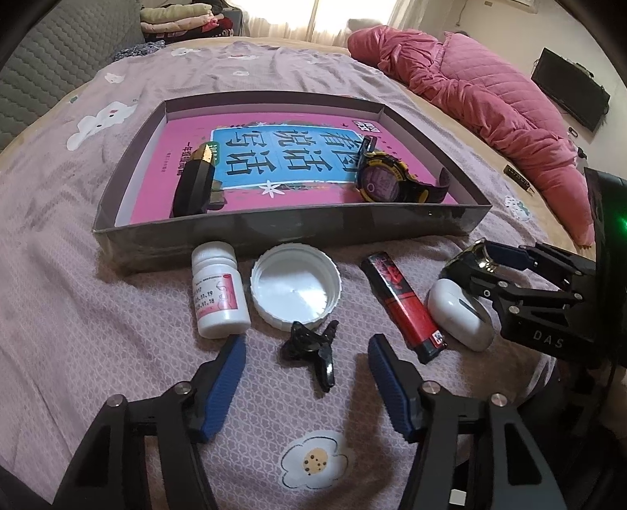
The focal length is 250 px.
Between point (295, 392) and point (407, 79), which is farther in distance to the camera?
point (407, 79)

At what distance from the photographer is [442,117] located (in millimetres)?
561

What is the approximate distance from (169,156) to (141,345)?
16.8 cm

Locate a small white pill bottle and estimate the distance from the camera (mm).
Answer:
[220, 289], 110 mm

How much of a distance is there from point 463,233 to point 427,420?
19.8 cm

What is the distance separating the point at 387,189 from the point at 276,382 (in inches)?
5.49

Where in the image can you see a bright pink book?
(182, 134)

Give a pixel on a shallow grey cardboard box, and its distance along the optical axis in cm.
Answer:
(271, 239), 13.7 cm

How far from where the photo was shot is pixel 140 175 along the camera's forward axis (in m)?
0.159

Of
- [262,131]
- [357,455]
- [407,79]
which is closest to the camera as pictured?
[357,455]

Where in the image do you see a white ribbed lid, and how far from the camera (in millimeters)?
(297, 289), 138 millimeters

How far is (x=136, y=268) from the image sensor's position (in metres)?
0.119

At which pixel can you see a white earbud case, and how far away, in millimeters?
[462,319], 132 millimeters

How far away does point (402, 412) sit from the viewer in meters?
0.065

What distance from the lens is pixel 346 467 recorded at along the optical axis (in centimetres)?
8.3

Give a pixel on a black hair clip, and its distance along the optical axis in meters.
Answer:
(311,349), 0.108 meters

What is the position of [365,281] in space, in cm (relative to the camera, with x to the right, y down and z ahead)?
(3.4, 1.7, 15.7)

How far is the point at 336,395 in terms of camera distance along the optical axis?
0.104 meters

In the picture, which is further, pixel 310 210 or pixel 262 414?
pixel 310 210

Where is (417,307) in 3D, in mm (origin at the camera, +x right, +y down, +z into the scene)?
(66, 32, 144)

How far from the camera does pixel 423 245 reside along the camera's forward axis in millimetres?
182

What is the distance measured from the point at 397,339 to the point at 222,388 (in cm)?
10.2

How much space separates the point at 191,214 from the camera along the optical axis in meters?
0.121
